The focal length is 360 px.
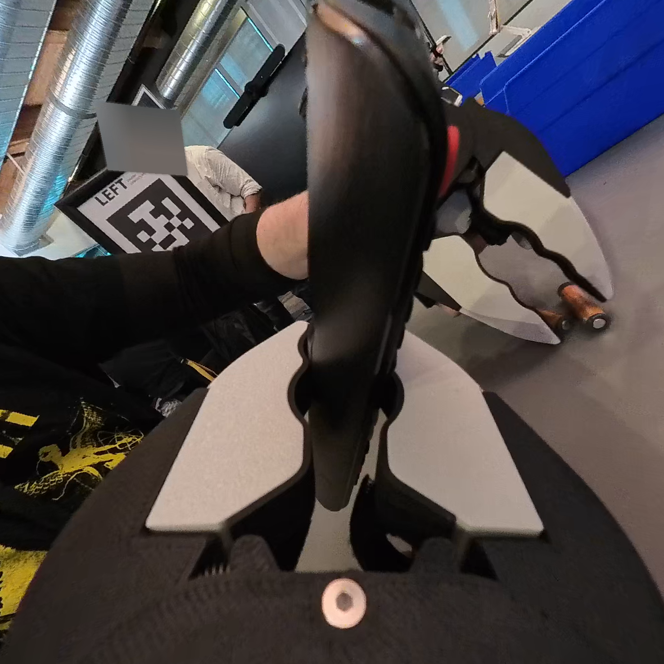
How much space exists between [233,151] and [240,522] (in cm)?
443.2

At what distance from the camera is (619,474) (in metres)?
0.13

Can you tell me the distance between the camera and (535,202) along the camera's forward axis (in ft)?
0.60

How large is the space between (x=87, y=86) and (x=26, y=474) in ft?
13.40

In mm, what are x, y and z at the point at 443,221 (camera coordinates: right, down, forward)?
(63, -61, 202)

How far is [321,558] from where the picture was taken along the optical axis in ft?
0.66

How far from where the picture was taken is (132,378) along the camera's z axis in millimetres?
1195

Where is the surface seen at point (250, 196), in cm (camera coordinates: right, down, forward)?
(-44.4, -74.4, 206.8)

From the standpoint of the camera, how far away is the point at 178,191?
85.5 centimetres

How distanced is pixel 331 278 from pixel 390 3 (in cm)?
4.4

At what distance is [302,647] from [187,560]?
0.02m

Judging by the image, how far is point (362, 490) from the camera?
212 mm

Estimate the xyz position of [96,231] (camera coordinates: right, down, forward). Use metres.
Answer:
(-0.472, -0.202, 0.765)

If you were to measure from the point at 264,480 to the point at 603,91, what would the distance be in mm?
390

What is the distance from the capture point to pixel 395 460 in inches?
2.87

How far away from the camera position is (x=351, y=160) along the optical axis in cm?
5.0

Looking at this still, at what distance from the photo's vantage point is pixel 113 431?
38.6 cm

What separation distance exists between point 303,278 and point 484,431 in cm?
34.0
